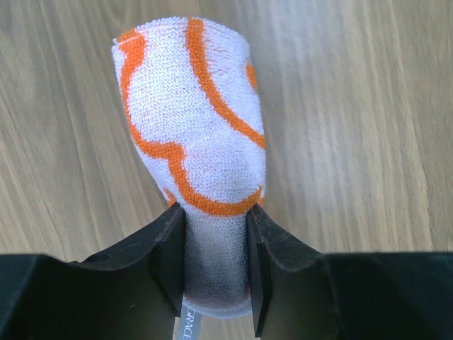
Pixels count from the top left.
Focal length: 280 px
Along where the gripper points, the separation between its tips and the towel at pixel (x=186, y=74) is 0.019 metres.
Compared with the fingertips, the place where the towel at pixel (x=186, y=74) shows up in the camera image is higher.
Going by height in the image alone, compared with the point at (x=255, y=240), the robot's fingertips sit higher.
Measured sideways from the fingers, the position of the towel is 0.011 metres to the left.
